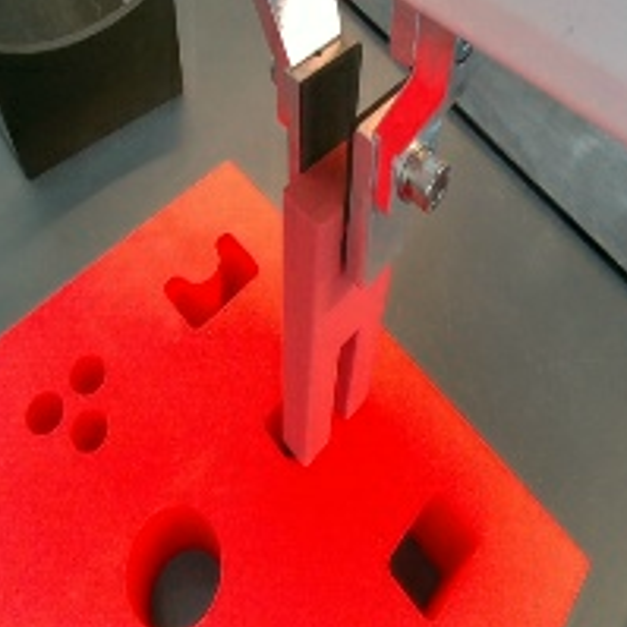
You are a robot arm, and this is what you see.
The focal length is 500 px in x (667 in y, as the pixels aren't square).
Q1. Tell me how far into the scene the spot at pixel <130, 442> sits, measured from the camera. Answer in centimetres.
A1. ~20.1 cm

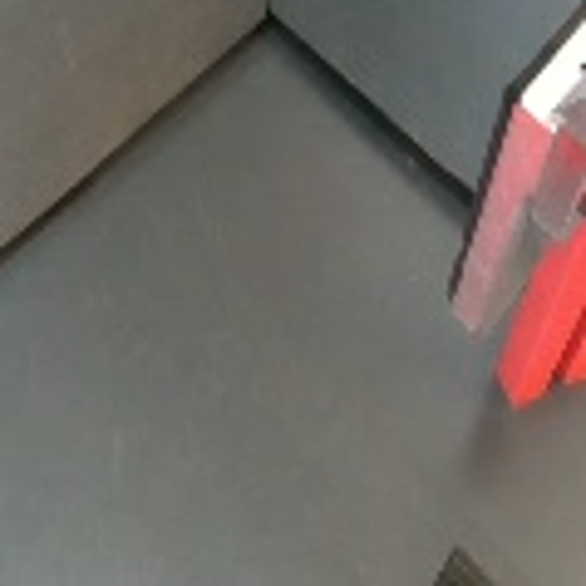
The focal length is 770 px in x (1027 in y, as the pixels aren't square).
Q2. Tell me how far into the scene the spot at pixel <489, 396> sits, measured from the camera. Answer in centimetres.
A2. ~32.2 cm

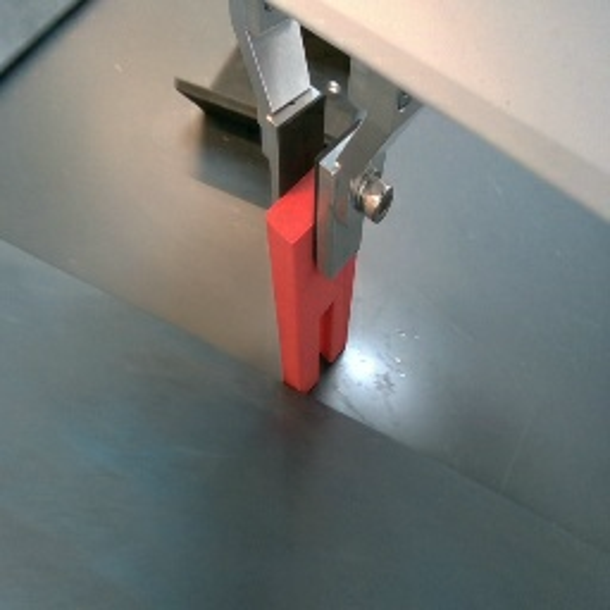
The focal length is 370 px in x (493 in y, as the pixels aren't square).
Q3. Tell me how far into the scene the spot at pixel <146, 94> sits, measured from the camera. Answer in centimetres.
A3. ~31.4 cm

